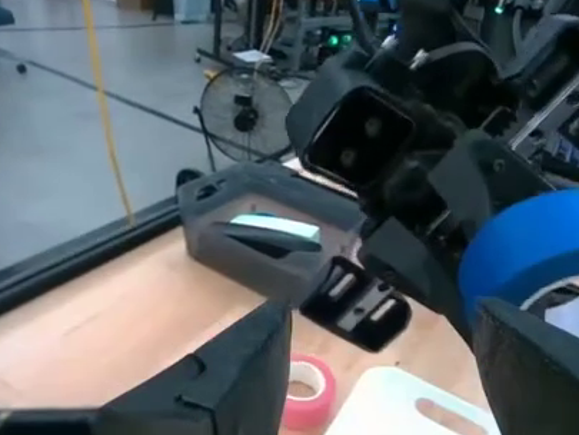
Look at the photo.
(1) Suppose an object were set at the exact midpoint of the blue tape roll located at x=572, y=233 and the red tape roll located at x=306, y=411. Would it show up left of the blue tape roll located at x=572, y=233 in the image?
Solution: yes
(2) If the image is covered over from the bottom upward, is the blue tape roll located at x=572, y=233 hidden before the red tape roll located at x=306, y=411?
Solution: no
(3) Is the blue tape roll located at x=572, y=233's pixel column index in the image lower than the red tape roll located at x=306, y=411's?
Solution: no
